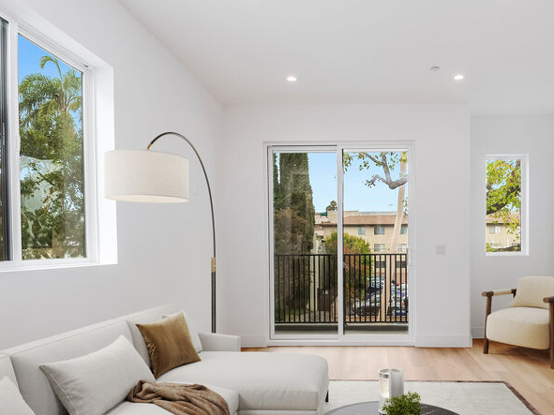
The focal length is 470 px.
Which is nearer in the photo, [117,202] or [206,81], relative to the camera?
[117,202]

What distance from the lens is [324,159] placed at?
562 centimetres

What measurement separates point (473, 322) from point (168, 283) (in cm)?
381

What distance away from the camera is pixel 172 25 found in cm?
383

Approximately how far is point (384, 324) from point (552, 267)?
226 cm

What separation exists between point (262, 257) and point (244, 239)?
1.00ft

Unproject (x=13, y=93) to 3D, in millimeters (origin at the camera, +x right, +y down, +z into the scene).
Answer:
(-1361, -584, 2829)

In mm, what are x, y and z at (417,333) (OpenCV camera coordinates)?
(1647, 1469, 5157)

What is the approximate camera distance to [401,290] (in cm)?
537

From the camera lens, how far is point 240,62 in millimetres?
4452

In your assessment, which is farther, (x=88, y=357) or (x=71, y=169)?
(x=71, y=169)

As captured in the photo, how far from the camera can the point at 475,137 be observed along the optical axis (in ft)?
18.8

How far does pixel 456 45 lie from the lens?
12.4 ft

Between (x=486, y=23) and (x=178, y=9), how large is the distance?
221 centimetres

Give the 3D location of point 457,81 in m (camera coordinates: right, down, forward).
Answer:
(1.82, -1.25, 4.60)

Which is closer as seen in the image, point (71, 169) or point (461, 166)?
point (71, 169)

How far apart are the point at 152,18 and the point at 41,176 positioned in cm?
147

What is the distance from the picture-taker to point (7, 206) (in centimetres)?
273

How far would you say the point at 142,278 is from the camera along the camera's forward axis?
12.0ft

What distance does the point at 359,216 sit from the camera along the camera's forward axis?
548cm

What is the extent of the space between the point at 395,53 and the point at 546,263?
3.39 m

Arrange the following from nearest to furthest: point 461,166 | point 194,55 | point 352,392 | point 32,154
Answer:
point 32,154
point 352,392
point 194,55
point 461,166

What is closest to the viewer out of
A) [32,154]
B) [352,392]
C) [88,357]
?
[88,357]
